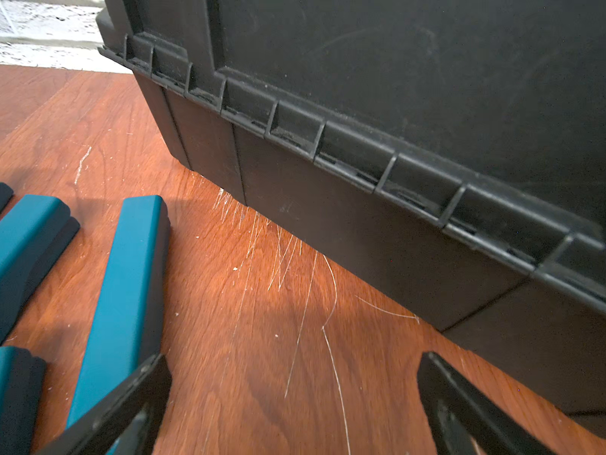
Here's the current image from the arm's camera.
Q1. Tell me if the tool tip is pointed at the toolbox at pixel 416,118 with no more than 2 inches of miss.
A1. No

Q2. Determine if the end effector, advanced 0.7 inches along its pointing direction, would still be short of the toolbox at pixel 416,118.
A2. Yes

